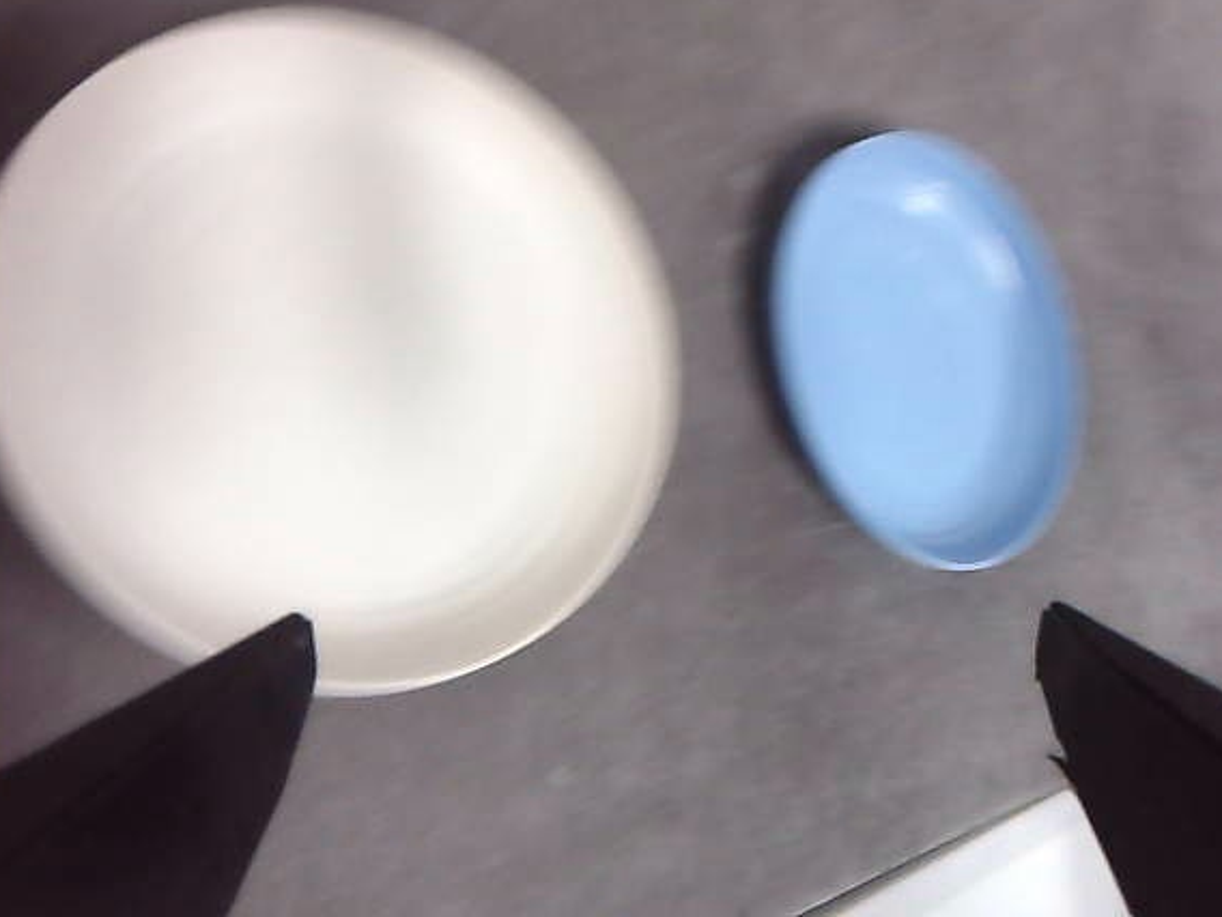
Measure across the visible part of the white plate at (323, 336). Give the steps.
Physical size ≈ 20.2 cm
Edges: (328, 11), (328, 694)
Size in the image = 694 - 11 = 683 px
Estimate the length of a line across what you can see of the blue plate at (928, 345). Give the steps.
Physical size ≈ 19.8 cm
Edges: (875, 134), (969, 569)
Size in the image = √((969 - 875)² + (569 - 134)²) = 445 px
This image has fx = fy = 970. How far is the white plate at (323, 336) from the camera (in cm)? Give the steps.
Distance = focal length · physical size / size in the image = 970 · 20.2 / 683 = 28.7 cm
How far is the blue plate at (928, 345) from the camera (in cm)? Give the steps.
Distance = focal length · physical size / size in the image = 970 · 19.8 / 445 = 43.2 cm
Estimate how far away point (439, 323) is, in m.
0.328
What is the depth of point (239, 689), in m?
0.104
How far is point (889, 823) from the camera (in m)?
0.416
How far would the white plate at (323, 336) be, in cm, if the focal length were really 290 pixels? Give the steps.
Distance = focal length · physical size / size in the image = 290 · 20.2 / 683 = 8.6 cm
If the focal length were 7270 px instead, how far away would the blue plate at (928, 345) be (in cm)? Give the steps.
Distance = focal length · physical size / size in the image = 7270 · 19.8 / 445 = 323.5 cm
